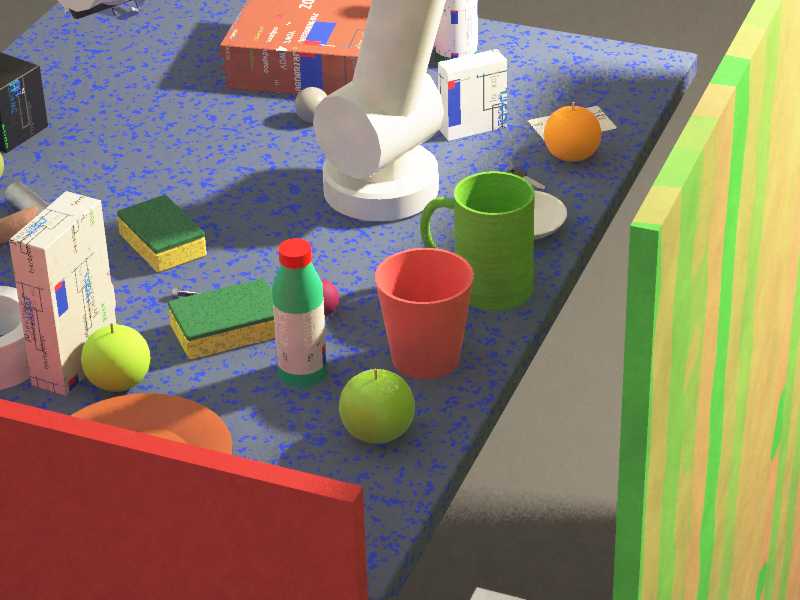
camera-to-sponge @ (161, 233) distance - 2.15 metres
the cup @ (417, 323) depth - 1.94 metres
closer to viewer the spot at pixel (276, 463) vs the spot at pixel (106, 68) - the spot at pixel (276, 463)
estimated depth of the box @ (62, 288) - 1.93 metres
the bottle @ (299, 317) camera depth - 1.93 metres
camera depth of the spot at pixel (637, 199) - 3.48 metres
